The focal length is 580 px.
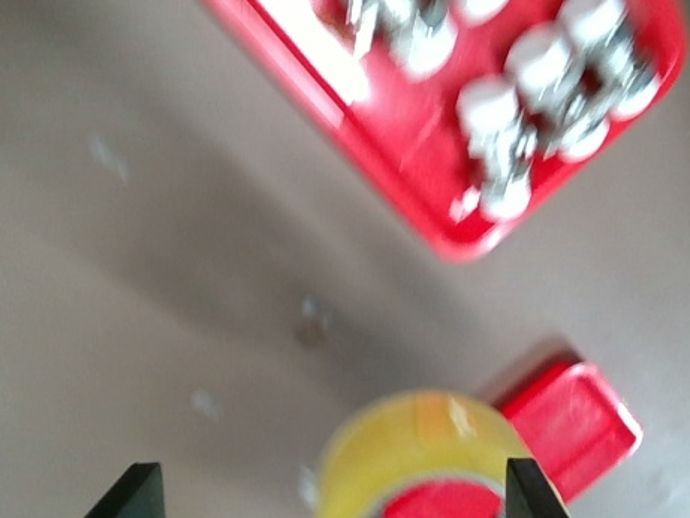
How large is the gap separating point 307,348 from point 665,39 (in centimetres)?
39.8

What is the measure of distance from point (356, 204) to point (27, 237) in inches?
9.36

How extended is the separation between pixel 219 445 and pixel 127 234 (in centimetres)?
25.1

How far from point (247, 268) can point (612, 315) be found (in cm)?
44.7

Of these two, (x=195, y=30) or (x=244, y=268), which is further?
(x=244, y=268)

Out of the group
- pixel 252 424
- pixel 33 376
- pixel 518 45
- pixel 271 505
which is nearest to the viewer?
pixel 518 45

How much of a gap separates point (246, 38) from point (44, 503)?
45.3 centimetres

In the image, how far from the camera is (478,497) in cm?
74.0

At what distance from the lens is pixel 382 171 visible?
44.2 centimetres

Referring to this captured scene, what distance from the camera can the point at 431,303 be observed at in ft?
1.846

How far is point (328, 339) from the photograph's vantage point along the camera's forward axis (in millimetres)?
543

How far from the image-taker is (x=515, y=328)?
0.625 metres

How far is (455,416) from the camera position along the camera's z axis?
1.059 ft

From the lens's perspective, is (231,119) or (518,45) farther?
(518,45)

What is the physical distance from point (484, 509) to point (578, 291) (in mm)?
335

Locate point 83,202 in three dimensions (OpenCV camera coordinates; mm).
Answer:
(-177, -38, 401)

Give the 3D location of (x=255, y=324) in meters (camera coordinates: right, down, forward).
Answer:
(-0.077, 0.056, 0.506)

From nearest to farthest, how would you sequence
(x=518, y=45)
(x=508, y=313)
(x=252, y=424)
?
1. (x=518, y=45)
2. (x=252, y=424)
3. (x=508, y=313)

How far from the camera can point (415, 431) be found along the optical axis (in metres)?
0.311

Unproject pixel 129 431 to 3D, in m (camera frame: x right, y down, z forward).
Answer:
(-0.191, 0.153, 0.525)

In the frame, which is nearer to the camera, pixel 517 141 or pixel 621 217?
pixel 517 141

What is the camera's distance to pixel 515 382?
68.1cm

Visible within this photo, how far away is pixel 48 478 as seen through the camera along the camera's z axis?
524mm
